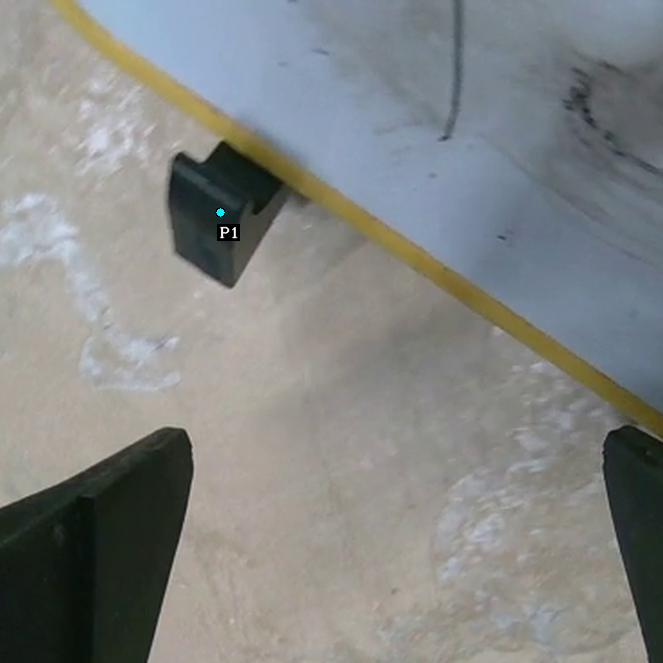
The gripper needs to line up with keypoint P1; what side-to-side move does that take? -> 1.3 inches left.
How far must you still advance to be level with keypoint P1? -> 1.0 inches.
